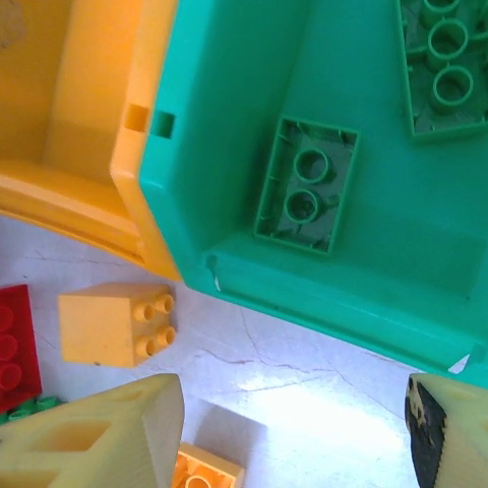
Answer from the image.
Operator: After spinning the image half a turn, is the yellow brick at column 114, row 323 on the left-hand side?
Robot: No
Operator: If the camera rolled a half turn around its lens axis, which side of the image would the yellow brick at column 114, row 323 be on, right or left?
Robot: Right
